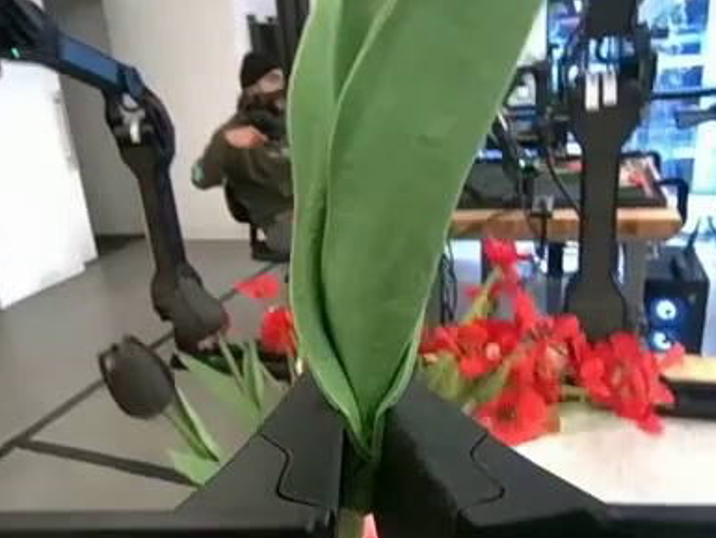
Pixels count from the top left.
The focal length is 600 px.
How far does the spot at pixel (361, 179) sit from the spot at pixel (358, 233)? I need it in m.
0.007 meters
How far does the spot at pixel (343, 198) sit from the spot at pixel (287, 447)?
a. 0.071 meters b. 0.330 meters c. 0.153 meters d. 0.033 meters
d
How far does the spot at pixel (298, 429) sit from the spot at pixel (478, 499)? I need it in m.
0.024 meters
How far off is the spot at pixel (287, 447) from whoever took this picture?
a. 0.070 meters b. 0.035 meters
a
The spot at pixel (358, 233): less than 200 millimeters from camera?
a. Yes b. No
a
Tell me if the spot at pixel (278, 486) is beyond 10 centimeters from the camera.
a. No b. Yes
a
